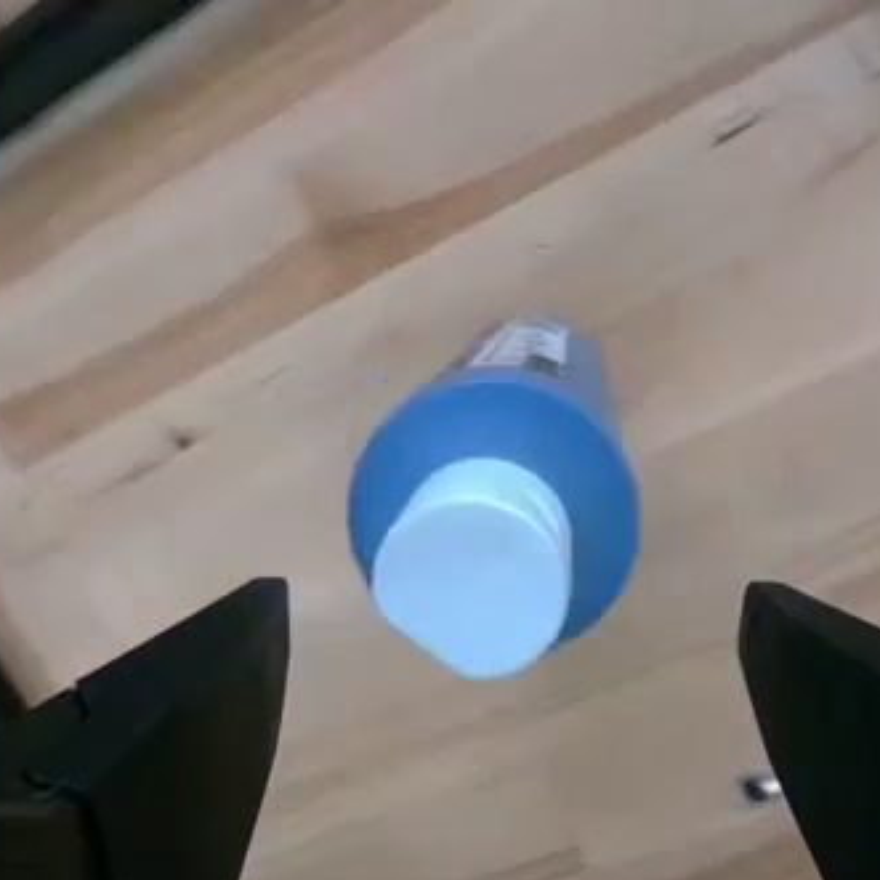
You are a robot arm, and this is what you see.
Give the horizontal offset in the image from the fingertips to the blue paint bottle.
Left by 0.1 inches.
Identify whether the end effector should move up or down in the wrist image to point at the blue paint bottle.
Up.
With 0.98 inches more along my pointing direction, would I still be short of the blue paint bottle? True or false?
False.
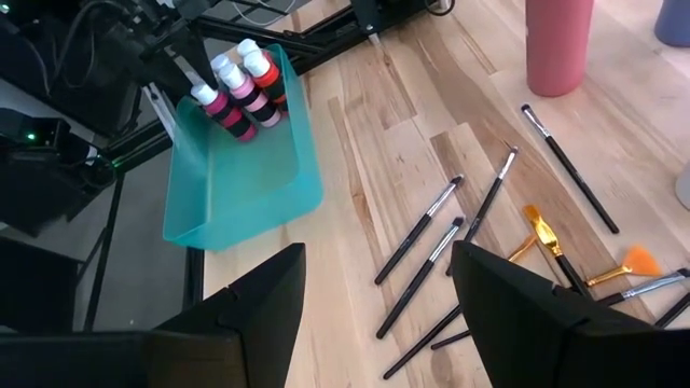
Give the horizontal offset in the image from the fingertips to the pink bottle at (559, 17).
Right by 6.0 inches.
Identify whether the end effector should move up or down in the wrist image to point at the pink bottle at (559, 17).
Up.
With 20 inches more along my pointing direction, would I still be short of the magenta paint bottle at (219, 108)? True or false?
False.
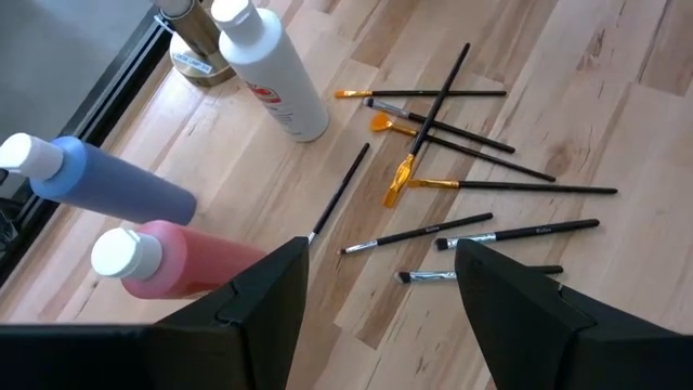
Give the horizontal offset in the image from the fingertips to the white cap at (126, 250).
Left by 5.2 inches.
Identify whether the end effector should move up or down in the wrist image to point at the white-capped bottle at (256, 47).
Up.
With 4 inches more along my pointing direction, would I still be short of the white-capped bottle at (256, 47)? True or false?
True.
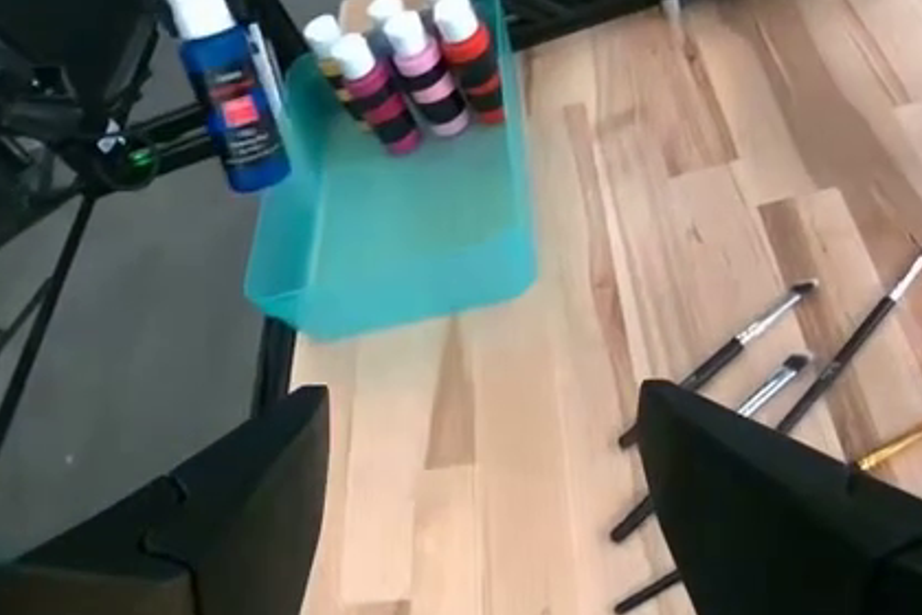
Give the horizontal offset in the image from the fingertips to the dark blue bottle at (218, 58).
Left by 4.3 inches.
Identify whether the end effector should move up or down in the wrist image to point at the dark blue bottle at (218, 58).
Up.
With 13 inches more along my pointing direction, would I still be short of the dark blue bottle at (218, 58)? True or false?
False.
